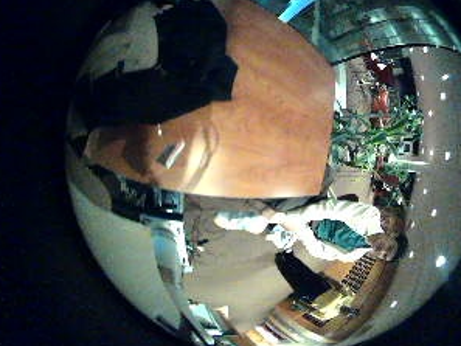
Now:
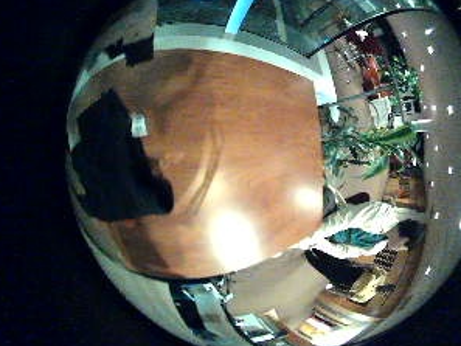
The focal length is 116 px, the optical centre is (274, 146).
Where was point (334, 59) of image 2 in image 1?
[351, 80]
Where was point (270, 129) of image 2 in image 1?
[304, 79]
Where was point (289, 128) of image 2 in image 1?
[315, 87]
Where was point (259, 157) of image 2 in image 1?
[293, 91]
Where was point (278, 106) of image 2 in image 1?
[311, 70]
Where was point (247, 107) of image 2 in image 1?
[293, 58]
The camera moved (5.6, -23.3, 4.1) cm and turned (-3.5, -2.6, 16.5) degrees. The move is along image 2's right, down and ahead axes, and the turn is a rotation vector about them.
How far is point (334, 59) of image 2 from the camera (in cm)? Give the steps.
Match in image 1: (351, 80)
Lens distortion: too large to triangulate
Estimated depth ≈ 224.1 cm
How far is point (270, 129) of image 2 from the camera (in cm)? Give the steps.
Match in image 1: (304, 79)
Lens distortion: too large to triangulate
Estimated depth ≈ 30.6 cm
